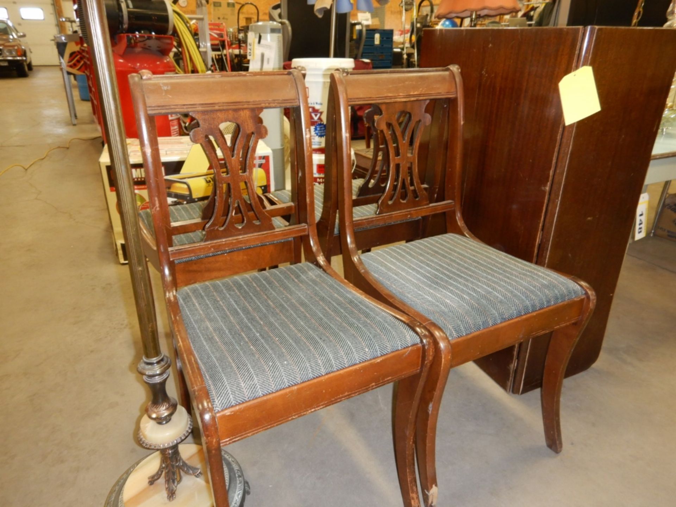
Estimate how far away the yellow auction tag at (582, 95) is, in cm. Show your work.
Opposite edges: (573, 71), (583, 119)
Physical size ≈ 10.9 cm
Size in pixels = √((583 - 573)² + (119 - 71)²) = 49 px
Focal length ≈ 460 px
Depth = focal length · physical size / size in pixels = 460 · 10.9 / 49 = 102.3 cm
